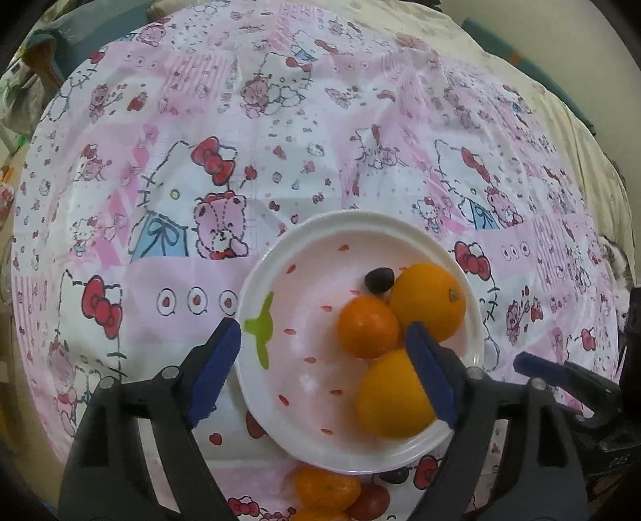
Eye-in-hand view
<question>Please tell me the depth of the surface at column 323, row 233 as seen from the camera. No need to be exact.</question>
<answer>About 19 cm.</answer>
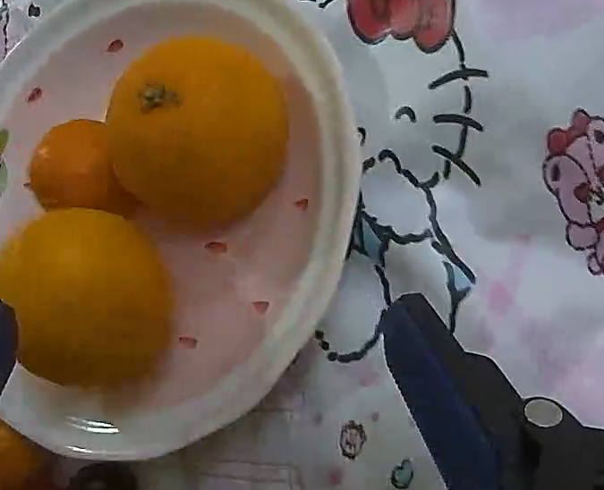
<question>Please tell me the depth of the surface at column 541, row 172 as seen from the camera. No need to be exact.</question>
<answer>About 15 cm.</answer>
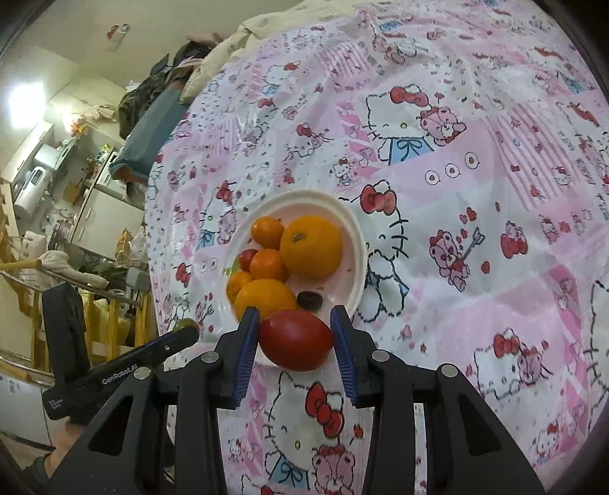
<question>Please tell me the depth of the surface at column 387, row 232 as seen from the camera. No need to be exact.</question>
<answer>About 20 cm.</answer>
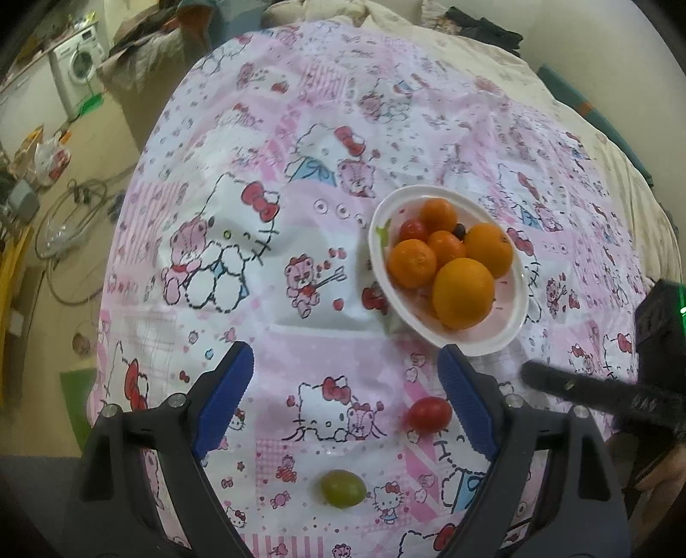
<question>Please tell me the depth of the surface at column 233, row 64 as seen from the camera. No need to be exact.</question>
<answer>About 28 cm.</answer>
